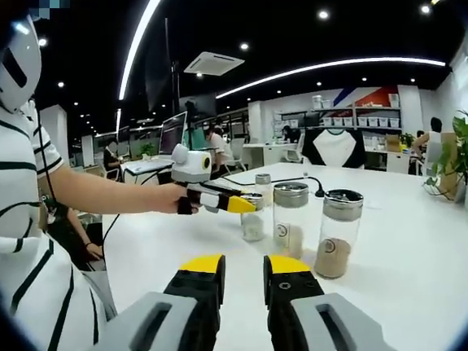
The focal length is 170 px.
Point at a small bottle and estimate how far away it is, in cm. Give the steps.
Location: (290, 195)
Edges: (273, 220), (302, 220)
Span in the image = 302 − 273 = 29 px
Real span ≈ 4.3 cm
Distance from the camera = focal length × real span ÷ span in the image = 170 × 4.3 ÷ 29 = 25.2 cm
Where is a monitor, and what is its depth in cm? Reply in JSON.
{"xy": [174, 127], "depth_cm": 85.6}
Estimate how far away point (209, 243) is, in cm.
32.4
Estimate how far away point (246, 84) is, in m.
4.32
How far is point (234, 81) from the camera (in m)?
4.43
